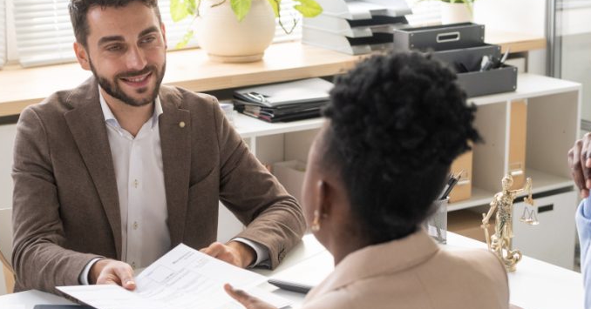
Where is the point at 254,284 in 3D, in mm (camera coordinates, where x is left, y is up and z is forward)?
(75, -239, 1958)

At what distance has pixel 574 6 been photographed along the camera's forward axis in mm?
4300

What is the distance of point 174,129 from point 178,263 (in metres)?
0.50

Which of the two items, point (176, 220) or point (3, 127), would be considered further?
point (3, 127)

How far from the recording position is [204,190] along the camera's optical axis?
253 cm

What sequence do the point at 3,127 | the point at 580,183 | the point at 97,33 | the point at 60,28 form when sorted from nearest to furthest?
the point at 580,183 < the point at 97,33 < the point at 3,127 < the point at 60,28

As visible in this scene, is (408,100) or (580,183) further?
(580,183)

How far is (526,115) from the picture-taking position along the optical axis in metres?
4.35

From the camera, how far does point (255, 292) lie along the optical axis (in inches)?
83.0

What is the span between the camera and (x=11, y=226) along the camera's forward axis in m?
2.56

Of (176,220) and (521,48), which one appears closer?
(176,220)

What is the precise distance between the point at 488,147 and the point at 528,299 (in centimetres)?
201

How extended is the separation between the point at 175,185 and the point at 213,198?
0.11m

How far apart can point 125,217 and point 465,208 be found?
198 cm

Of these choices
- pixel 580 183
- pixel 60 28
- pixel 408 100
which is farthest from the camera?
pixel 60 28

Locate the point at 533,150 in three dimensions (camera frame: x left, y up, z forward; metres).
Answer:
(-0.99, 0.02, 4.43)

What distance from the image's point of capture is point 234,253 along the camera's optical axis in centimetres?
222

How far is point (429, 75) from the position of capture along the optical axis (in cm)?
119

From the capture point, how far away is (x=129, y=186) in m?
2.48

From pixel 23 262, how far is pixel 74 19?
23.9 inches

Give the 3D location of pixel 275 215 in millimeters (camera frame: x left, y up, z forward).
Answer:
(47, -140, 2441)

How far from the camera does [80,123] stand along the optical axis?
240cm

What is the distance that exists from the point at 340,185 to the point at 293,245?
1.22m
